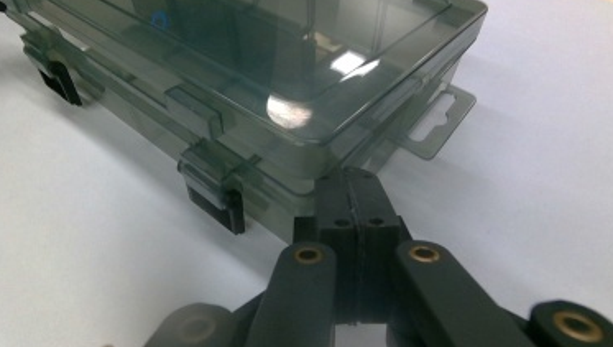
### Which one is closer to the lens, the latch at pixel (214, 201) or pixel (262, 165), in this image? Return JSON.
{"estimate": "pixel (262, 165)"}

### Find the distance between pixel (81, 265) and pixel (17, 97). Report lengths in centimeters. Return JSON.
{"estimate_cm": 11.9}

### How far does pixel (483, 245) lie from the point of view of this shot? Report lengths in centimeters. Return JSON.
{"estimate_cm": 13.7}

### How far from the latch at pixel (214, 201) is pixel (483, 245)? Report lengths in centimeters. Return JSON.
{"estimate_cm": 10.3}

### How far back from the lens is pixel (81, 265)? Report lengths in centimeters. Return JSON.
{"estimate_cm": 13.3}

### what's the real distance pixel (235, 301) to pixel (548, 142)
Report lengths in centimeters. Return JSON.
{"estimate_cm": 16.1}

